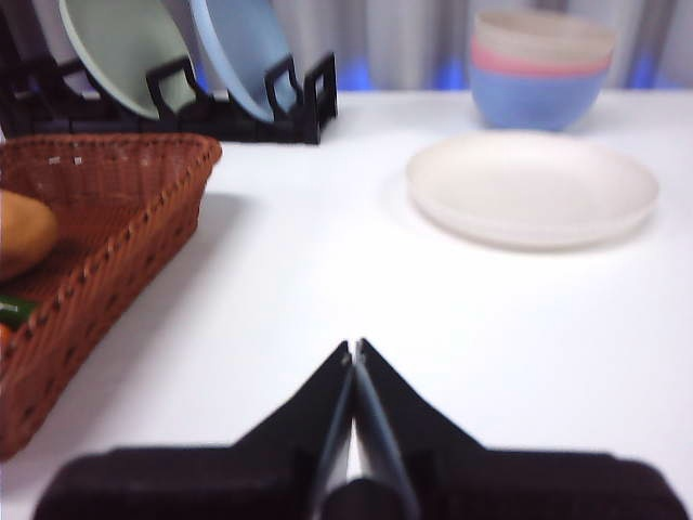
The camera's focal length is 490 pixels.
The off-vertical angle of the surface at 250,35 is 18°.
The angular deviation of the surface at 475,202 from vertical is 89°.
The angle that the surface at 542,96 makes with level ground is 77°.
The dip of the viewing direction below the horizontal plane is 33°.
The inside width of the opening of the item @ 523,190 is 19.3 centimetres.
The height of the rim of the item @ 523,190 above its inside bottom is 2.5 centimetres.
